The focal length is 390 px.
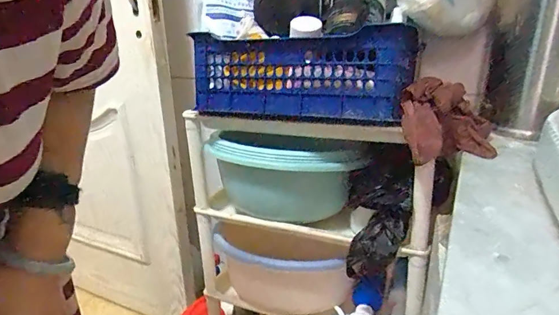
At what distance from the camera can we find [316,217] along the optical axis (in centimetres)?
71.0

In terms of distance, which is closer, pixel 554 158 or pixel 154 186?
pixel 554 158

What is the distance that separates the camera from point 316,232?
681 mm

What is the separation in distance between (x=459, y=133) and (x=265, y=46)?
331mm

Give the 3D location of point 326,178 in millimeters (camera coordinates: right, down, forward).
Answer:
(83, 38, 700)

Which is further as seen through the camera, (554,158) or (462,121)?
(462,121)

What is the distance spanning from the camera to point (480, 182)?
515 millimetres

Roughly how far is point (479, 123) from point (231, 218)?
46.2 centimetres

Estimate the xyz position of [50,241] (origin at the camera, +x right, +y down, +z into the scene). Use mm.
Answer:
(-224, 82, 373)

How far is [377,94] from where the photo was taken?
57.9cm

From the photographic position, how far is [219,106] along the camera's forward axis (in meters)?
0.68

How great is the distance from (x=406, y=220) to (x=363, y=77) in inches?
9.16

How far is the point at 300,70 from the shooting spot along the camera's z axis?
24.36 inches

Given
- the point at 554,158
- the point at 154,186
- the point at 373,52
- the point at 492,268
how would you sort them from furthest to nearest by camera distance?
the point at 154,186
the point at 373,52
the point at 554,158
the point at 492,268

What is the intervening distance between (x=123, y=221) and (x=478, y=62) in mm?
973

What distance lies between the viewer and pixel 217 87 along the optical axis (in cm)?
67.6

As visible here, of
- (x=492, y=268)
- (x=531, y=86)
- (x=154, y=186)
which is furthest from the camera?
(x=154, y=186)

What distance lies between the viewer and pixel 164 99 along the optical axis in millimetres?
945

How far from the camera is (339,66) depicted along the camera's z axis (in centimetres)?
60.0

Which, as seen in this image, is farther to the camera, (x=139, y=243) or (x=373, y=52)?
(x=139, y=243)

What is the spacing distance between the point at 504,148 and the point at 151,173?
2.605 feet

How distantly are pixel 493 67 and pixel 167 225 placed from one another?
0.83 m

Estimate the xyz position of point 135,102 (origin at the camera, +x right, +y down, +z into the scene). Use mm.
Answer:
(-362, -139, 973)
